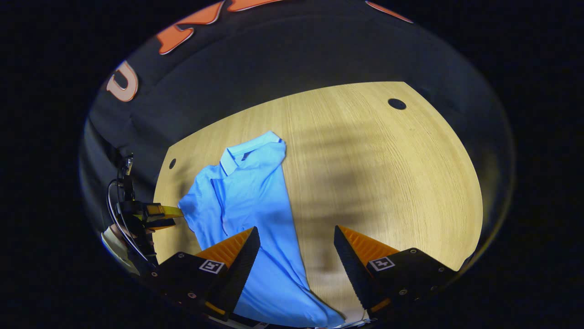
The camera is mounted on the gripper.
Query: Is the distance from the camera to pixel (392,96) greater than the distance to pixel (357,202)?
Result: yes
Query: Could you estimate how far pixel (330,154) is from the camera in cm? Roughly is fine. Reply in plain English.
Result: Pixel (330,154) sits 29 centimetres from the camera.
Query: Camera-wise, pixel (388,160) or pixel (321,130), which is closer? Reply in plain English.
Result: The nearer to the camera, of pixel (388,160) and pixel (321,130), is pixel (388,160).
